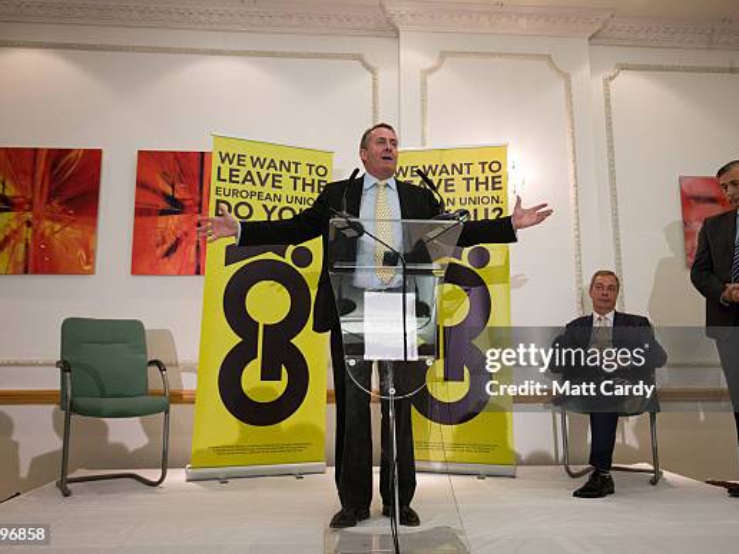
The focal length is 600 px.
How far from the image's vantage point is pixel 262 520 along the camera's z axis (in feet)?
9.10

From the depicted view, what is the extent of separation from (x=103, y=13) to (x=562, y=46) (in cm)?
373

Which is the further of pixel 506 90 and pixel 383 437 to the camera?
pixel 506 90

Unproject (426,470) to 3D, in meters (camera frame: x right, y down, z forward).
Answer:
(0.37, 1.26, 3.92)

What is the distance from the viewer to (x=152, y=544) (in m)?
2.40

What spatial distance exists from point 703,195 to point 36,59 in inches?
215

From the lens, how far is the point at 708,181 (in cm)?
490

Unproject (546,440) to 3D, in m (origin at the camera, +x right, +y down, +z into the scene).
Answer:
(1.32, 1.22, 4.49)

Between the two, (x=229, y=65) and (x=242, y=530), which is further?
(x=229, y=65)

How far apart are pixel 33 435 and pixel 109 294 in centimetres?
112

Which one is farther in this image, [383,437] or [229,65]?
[229,65]

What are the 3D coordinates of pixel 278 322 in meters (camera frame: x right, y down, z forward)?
(-0.58, 0.30, 3.92)

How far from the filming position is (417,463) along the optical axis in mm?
3941

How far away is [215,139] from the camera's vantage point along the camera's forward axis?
394 cm

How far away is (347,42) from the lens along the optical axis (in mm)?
4993

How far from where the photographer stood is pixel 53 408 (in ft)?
14.5

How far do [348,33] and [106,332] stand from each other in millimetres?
3003

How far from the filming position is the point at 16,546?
7.94 feet

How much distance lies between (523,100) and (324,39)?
171 centimetres

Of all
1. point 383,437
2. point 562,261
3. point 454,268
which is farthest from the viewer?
point 562,261

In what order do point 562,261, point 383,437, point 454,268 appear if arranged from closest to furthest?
point 383,437 < point 454,268 < point 562,261

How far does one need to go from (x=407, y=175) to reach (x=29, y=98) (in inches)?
120

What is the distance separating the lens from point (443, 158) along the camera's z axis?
13.7 ft
